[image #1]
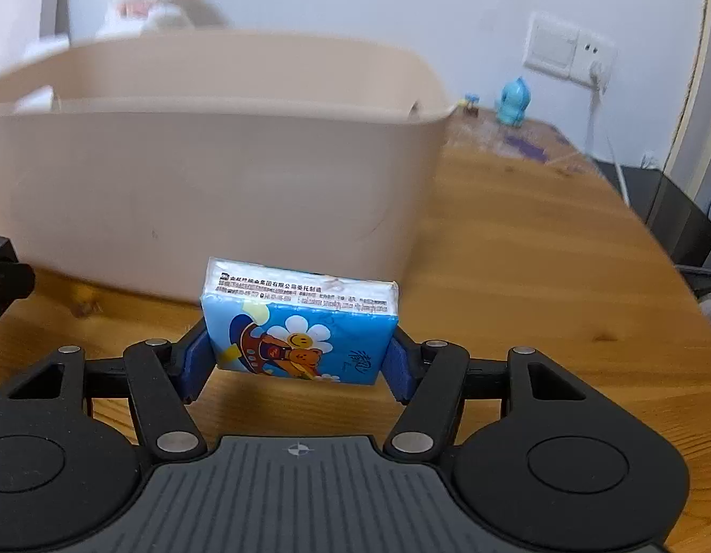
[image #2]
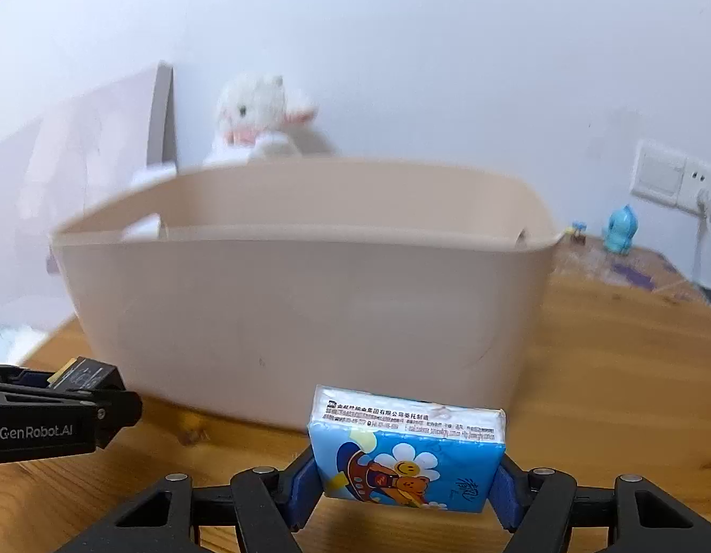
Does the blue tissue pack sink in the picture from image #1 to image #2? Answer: yes
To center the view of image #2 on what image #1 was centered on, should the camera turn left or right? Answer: right
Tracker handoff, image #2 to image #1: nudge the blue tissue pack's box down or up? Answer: up
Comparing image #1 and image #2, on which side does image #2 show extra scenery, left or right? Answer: left
